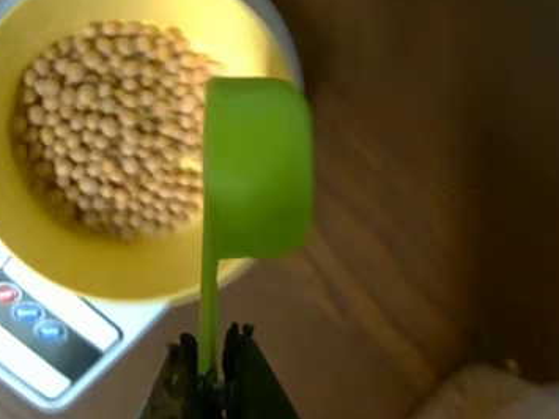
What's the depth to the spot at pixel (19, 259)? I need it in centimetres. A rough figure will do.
~16 centimetres

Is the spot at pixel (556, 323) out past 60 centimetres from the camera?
no

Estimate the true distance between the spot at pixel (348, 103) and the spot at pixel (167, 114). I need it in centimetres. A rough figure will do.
~11 centimetres

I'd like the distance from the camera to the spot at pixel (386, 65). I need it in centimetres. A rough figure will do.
~29 centimetres

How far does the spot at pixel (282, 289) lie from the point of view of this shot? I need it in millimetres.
~292 millimetres

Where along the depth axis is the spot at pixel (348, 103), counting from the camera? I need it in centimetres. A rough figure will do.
~28 centimetres

